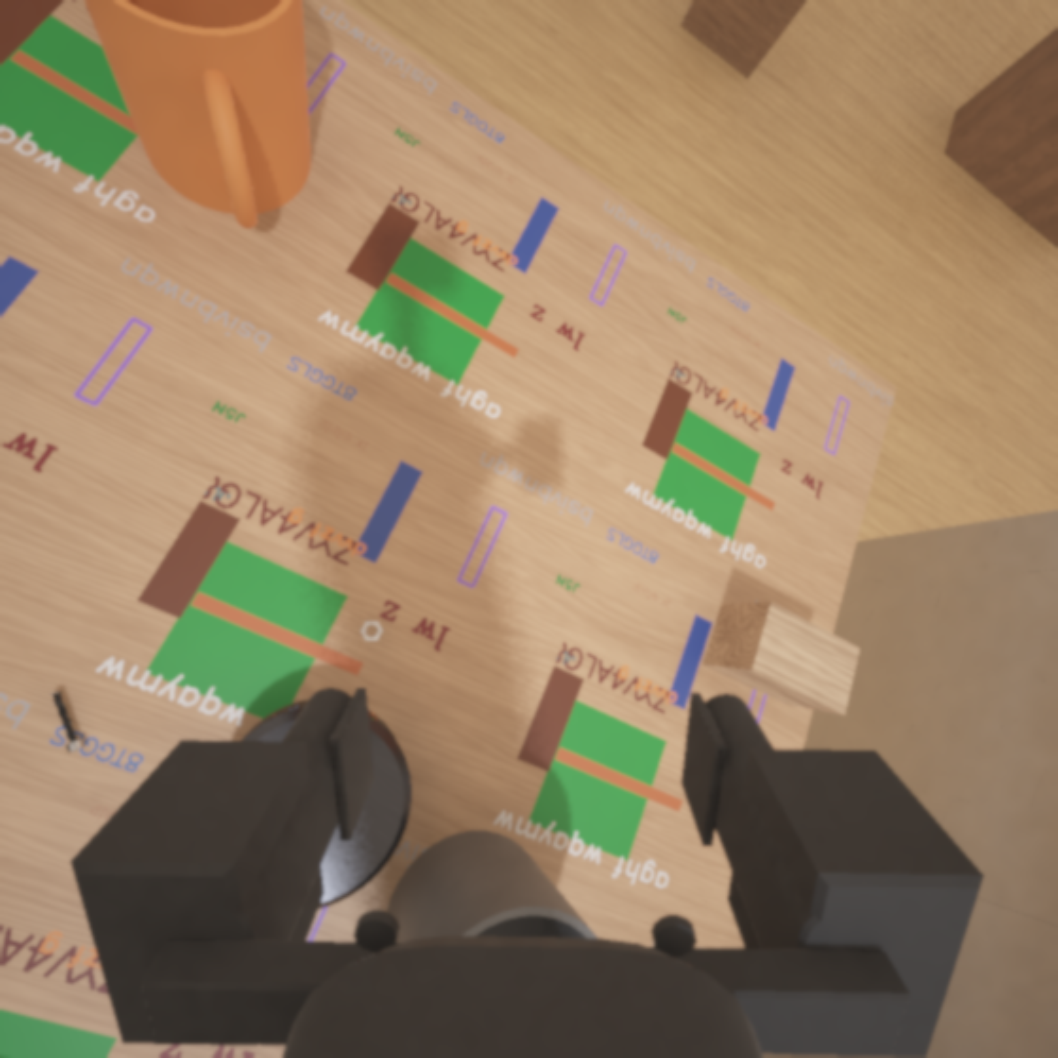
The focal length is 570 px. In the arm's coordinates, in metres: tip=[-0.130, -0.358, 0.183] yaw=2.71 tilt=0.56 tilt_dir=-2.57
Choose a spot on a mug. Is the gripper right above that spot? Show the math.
Mug: at (220, 67)
Where the gripper would land: (413, 667)
Offset right in the picture ≈ -0.099 m
Offset up in the picture ≈ 0.244 m
Picture right, in the arm's axes = (cos(yaw), sin(yaw)) = (cos(2.71), sin(2.71)) = (-0.908, 0.418)
Picture up, in the arm's axes = (-sin(yaw), cos(yaw)) = (-0.418, -0.908)
Move = offset right × picture right + offset up × picture up = -0.099 × (-0.908, 0.418) + 0.244 × (-0.418, -0.908) = (-0.012, -0.263) m
Target = tip + move = (-0.130, -0.358) + (-0.012, -0.263) = (-0.142, -0.621) m
Distance to move = √((-0.012)² + (-0.263)²) = 0.263 m
Lined up (within 0.02 m)? 0.263 ≥ 0.02, so no
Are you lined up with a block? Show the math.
Block: at (783, 656)
Where the gripper would land: (413, 667)
Offset right in the picture ≈ 0.202 m
Offset up in the picture ≈ 0.008 m
Picture right, in the arm's axes = (cos(yaw), sin(yaw)) = (cos(2.71), sin(2.71)) = (-0.908, 0.418)
Picture up, in the arm's axes = (-sin(yaw), cos(yaw)) = (-0.418, -0.908)
Move = offset right × picture right + offset up × picture up = 0.202 × (-0.908, 0.418) + 0.008 × (-0.418, -0.908) = (-0.187, 0.077) m
Target = tip + move = (-0.130, -0.358) + (-0.187, 0.077) = (-0.317, -0.281) m
Distance to move = √((-0.187)² + 0.077²) = 0.202 m
Lined up (within 0.02 m)? 0.202 ≥ 0.02, so no
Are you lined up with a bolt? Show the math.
Bolt: at (67, 724)
Where the gripper would land: (413, 667)
Offset right in the picture ≈ -0.149 m
Offset up in the picture ≈ -0.021 m
Picture right, in the arm's axes = (cos(yaw), sin(yaw)) = (cos(2.71), sin(2.71)) = (-0.908, 0.418)
Picture up, in the arm's axes = (-sin(yaw), cos(yaw)) = (-0.418, -0.908)
Move = offset right × picture right + offset up × picture up = -0.149 × (-0.908, 0.418) + (-0.021) × (-0.418, -0.908) = (0.144, -0.043) m
Target = tip + move = (-0.130, -0.358) + (0.144, -0.043) = (0.014, -0.401) m
Distance to move = √(0.144² + (-0.043)²) = 0.150 m
Lined up (within 0.02 m)? 0.150 ≥ 0.02, so no
